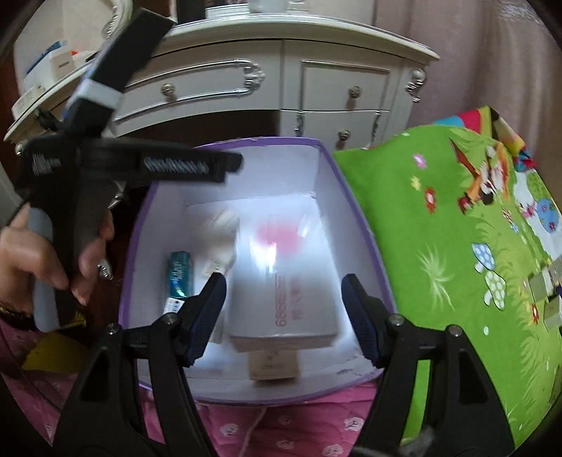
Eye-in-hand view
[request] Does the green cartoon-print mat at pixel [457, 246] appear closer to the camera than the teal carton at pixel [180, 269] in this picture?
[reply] yep
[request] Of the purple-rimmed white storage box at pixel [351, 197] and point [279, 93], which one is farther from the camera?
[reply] point [279, 93]
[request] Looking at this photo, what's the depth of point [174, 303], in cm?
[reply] 22.5 cm
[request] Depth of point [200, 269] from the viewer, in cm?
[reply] 28.3 cm
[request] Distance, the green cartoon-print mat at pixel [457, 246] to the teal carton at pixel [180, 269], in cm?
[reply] 35.5 cm
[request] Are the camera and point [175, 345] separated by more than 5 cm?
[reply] yep
